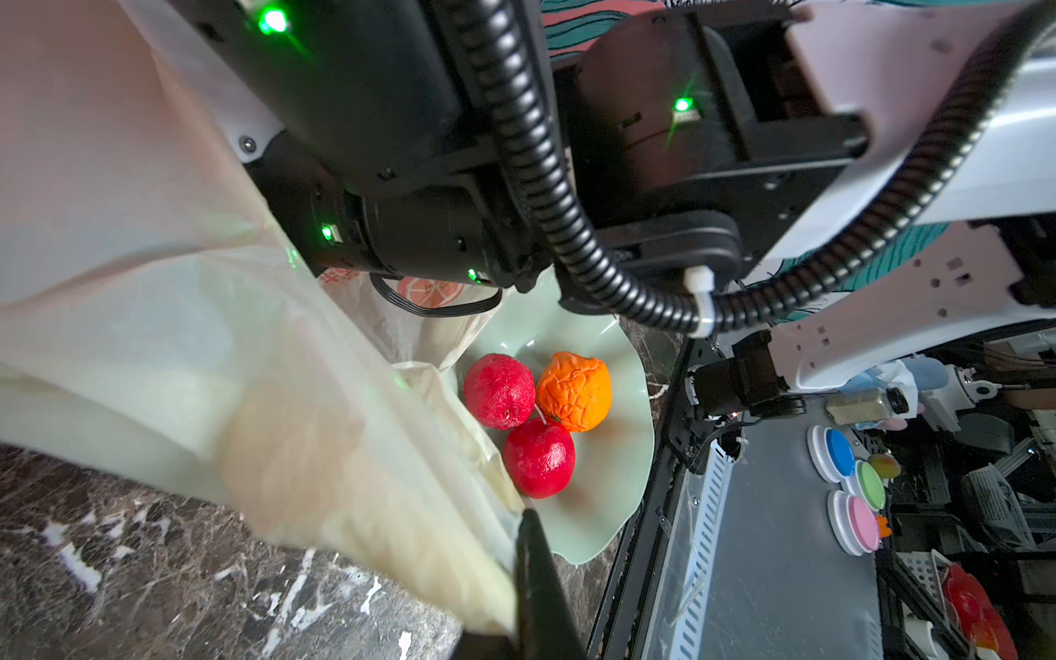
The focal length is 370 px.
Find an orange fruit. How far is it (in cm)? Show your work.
Location: (573, 390)
Opposite edges: (544, 371), (609, 410)
Span in the image = √((609 - 544)² + (410 - 371)²) = 76 px
Real span ≈ 6.4 cm
Depth = focal length × real span / span in the image = 370 × 6.4 / 76 = 31.2 cm
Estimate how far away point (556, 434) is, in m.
0.292
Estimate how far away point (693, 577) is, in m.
0.394
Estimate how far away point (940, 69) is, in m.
0.078
